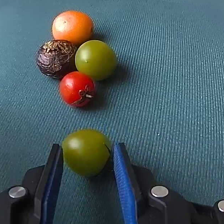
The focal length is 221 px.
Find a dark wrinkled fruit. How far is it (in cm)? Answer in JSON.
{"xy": [56, 58], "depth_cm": 19.0}
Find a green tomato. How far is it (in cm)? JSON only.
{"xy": [86, 152], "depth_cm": 11.7}
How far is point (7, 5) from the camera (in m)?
0.326
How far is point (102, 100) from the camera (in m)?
0.176
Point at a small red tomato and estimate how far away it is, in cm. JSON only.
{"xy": [77, 88], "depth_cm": 16.2}
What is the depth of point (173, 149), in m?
0.139
